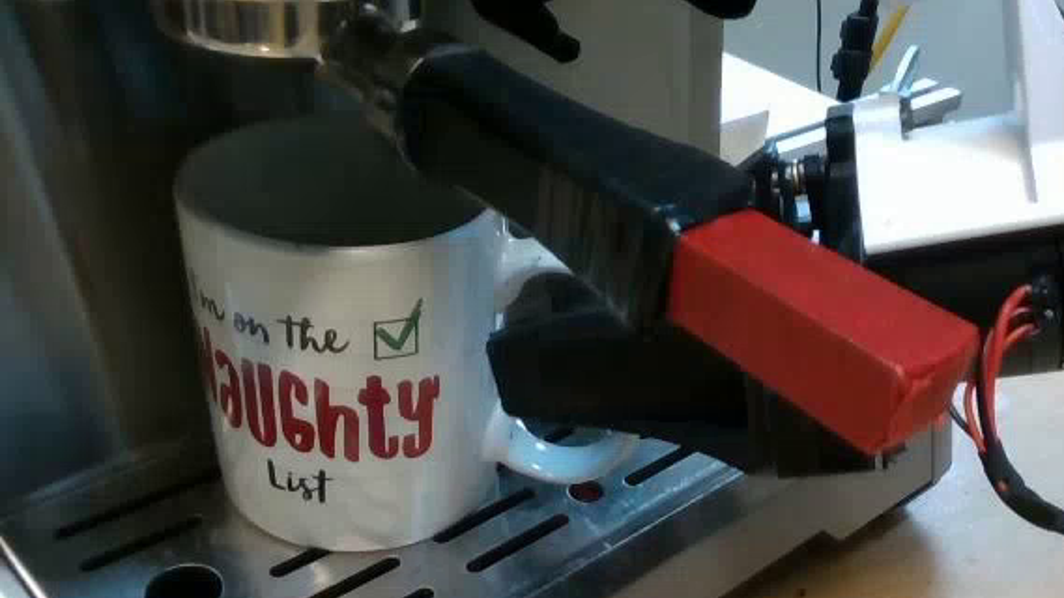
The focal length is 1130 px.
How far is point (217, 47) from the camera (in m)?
0.232
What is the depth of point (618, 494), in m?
0.345
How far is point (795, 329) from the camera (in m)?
0.167
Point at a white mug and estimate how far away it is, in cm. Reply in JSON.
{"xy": [350, 281], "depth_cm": 26.1}
